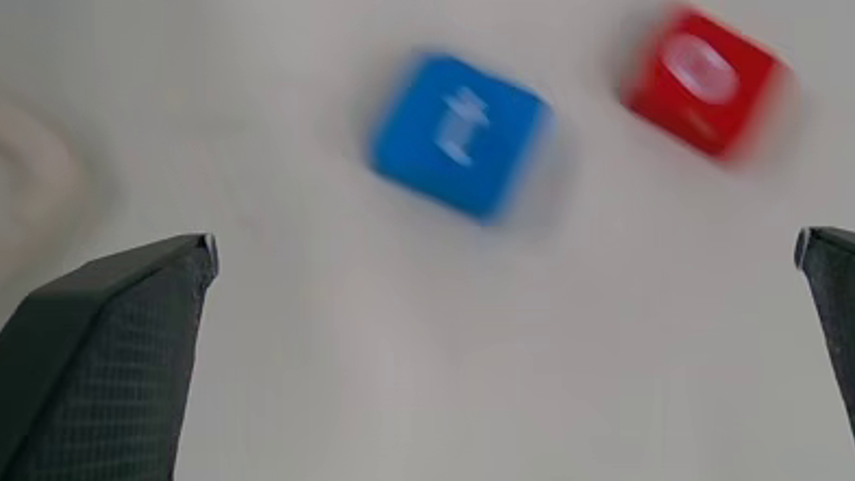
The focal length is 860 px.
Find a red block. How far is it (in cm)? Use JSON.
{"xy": [705, 83], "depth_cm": 20.6}
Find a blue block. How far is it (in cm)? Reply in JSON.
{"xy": [453, 142], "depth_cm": 19.1}
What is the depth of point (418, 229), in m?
0.191
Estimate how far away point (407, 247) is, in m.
0.189
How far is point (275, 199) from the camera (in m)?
0.189
